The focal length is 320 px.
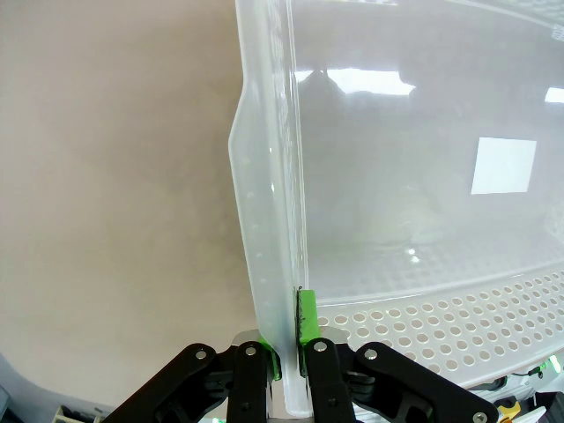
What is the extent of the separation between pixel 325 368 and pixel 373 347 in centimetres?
1.8

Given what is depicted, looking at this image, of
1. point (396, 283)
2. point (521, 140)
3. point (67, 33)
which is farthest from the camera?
point (396, 283)

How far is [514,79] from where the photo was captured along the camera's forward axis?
0.140 metres

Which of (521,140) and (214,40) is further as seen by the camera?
(521,140)

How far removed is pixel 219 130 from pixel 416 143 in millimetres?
106

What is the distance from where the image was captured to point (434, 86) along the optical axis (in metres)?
0.150

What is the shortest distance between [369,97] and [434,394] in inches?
5.37

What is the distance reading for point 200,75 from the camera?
142mm

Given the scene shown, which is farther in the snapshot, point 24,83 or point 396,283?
point 396,283

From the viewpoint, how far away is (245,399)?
0.254 ft

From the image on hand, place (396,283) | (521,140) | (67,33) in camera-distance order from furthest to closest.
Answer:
1. (396,283)
2. (521,140)
3. (67,33)

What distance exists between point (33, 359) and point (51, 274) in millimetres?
180

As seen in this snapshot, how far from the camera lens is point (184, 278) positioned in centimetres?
20.0

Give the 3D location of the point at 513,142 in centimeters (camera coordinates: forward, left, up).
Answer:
(15.7, -14.3, 4.5)

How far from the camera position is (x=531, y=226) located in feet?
0.606

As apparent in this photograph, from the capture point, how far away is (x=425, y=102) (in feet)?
0.506

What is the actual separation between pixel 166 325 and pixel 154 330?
0.014 m

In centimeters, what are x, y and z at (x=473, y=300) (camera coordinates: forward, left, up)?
(19.2, -13.6, -5.9)

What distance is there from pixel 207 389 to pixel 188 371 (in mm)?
11

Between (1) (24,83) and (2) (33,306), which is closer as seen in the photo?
(1) (24,83)

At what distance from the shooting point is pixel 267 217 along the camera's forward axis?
90 mm

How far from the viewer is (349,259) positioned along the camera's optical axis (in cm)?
19.4

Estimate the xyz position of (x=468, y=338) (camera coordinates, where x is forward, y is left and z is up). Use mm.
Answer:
(166, -117, -77)
